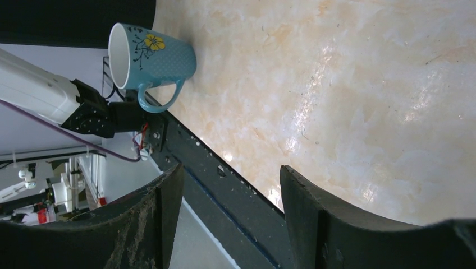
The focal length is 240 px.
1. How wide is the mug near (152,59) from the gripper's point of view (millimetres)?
108 millimetres.
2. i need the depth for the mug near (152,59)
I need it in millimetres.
307 millimetres.
